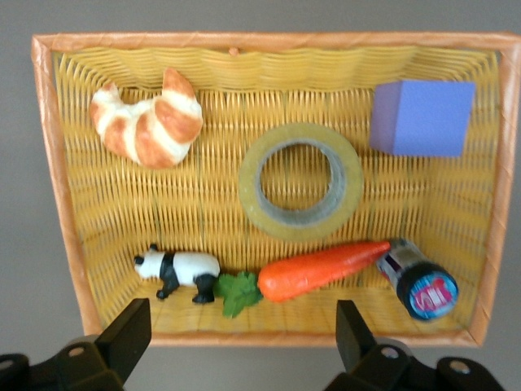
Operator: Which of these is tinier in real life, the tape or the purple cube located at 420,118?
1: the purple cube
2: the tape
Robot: 1
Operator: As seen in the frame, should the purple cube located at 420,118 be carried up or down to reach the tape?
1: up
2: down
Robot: 2
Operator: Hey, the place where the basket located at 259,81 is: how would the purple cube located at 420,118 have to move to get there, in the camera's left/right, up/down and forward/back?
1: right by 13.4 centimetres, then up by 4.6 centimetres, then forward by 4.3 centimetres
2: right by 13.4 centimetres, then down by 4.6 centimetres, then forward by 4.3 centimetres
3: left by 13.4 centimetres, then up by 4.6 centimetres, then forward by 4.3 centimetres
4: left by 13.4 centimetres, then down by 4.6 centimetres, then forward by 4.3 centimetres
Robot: 3
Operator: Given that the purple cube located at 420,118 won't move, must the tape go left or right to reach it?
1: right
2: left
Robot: 1
